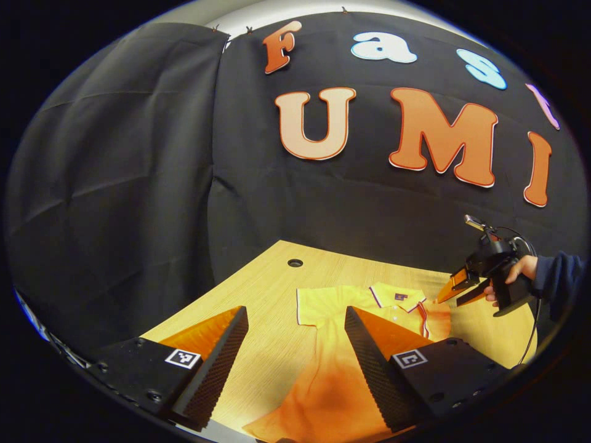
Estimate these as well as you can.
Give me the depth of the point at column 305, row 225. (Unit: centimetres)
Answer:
80.5 cm.
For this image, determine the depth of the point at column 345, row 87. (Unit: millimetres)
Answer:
511 mm.
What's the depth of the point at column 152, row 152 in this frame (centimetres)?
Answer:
52.9 cm.
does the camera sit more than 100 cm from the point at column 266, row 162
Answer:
Nope.
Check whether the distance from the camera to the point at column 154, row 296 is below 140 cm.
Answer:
Yep.
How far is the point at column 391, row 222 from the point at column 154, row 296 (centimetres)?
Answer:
98.3 cm.
